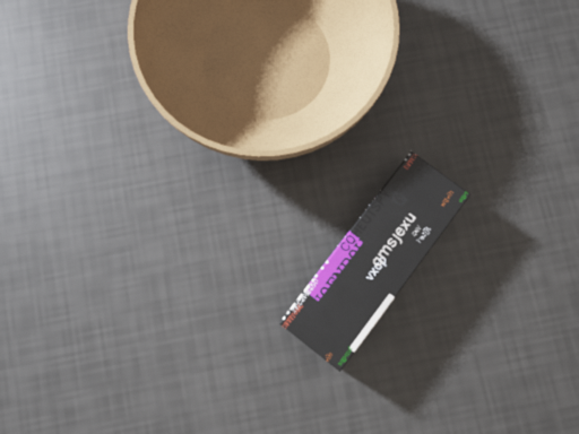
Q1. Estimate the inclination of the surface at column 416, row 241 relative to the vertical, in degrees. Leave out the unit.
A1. 90

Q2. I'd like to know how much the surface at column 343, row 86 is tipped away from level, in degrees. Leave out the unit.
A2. 32

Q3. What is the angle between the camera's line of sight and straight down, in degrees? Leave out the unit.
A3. 9

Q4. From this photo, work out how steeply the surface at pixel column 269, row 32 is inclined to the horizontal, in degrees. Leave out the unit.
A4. 0

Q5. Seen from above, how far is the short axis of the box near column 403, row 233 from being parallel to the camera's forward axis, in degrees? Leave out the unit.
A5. 52

